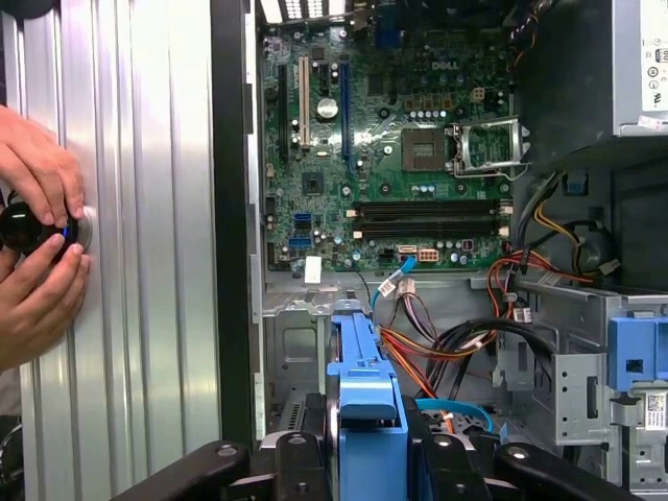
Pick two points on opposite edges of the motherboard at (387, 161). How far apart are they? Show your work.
Real span: about 22.4 cm
Edge pixels: (387, 39), (388, 267)
Apparent span = sqrt((388 - 387)^2 + (267 - 39)^2) = 228 px
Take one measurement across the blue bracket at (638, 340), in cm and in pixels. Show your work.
Real span: about 4.0 cm
Edge pixels: (638, 318), (638, 381)
Apparent span = 381 - 318 = 63 px
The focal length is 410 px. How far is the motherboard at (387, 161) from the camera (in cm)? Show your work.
Distance from the camera = focal length * real span / apparent span = 410 * 22.4 / 228 = 40.3 cm
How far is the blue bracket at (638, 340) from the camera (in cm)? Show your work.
Distance from the camera = focal length * real span / apparent span = 410 * 4.0 / 63 = 26.0 cm
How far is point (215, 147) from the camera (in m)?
0.254
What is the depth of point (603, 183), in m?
0.414
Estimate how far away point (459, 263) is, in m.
0.408
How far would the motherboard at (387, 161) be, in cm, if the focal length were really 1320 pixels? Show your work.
Distance from the camera = focal length * real span / apparent span = 1320 * 22.4 / 228 = 129.7 cm
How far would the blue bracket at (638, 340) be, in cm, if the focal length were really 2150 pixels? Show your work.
Distance from the camera = focal length * real span / apparent span = 2150 * 4.0 / 63 = 136.5 cm
